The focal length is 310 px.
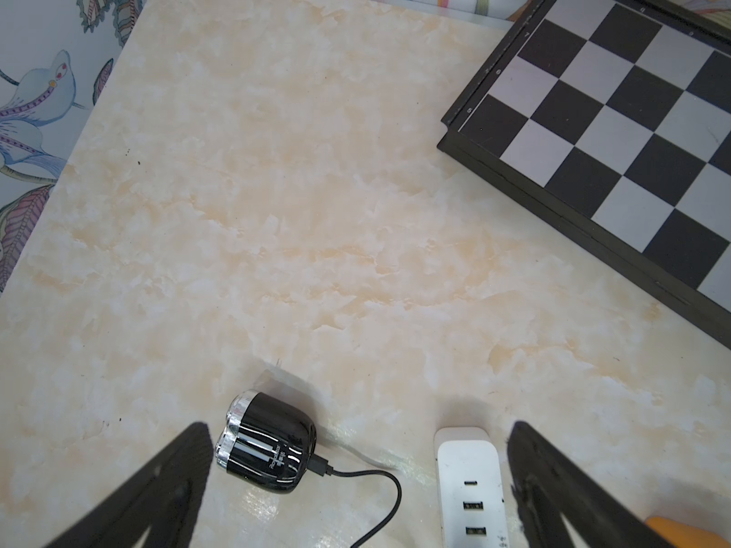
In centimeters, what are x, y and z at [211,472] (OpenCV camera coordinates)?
(-12.8, 15.5, 25.6)

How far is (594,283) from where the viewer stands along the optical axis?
0.236 meters

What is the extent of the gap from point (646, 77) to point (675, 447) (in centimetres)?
23.9

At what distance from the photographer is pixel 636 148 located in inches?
8.23

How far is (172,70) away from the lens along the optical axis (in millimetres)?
320

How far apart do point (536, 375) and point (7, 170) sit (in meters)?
0.556

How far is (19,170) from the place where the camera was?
1.097ft

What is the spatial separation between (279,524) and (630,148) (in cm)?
36.3

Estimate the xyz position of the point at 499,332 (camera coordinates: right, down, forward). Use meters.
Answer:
(0.103, 0.042, 0.241)

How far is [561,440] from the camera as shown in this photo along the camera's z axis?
225 mm

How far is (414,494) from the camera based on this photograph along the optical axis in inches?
9.18

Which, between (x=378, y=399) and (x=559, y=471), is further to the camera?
(x=378, y=399)

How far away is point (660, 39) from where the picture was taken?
0.711ft

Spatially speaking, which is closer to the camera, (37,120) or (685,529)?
(685,529)

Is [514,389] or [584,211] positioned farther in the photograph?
[514,389]

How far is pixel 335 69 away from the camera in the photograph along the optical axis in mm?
293

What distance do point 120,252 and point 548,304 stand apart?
388 mm
